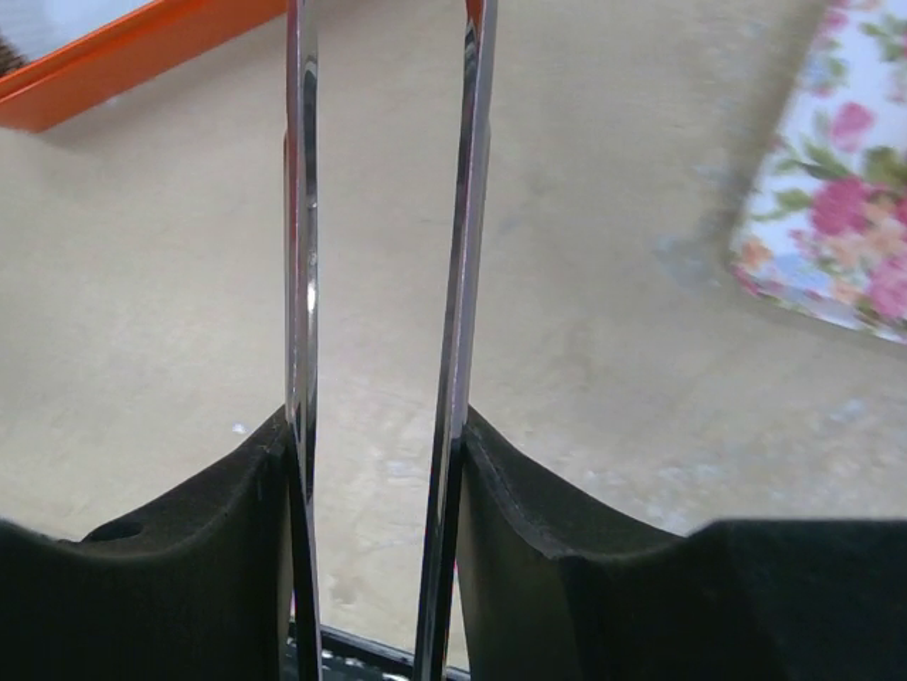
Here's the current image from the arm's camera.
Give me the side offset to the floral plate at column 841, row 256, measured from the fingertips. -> right 20.7 cm
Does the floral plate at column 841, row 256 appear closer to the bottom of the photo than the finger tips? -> nope
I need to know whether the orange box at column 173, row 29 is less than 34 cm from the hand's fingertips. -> yep
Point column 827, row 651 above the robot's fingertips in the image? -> nope
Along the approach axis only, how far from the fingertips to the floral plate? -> approximately 12.2 cm
